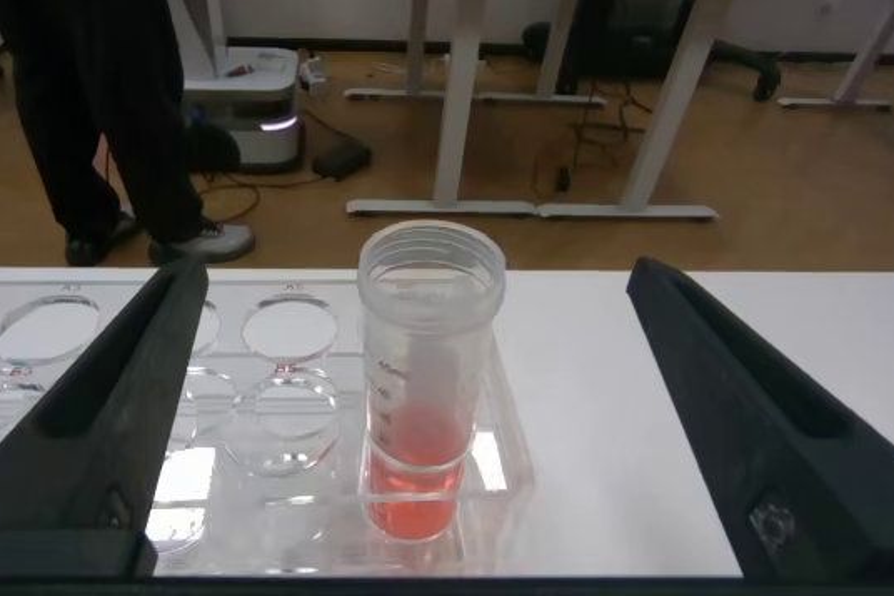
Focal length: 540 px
Query: Teleop here, how wide is the emptied test tube near column 431, row 262 so I can set the jaws?
(a) 5.8 cm (b) 2.5 cm (c) 3.8 cm (d) 8.8 cm
Result: (b)
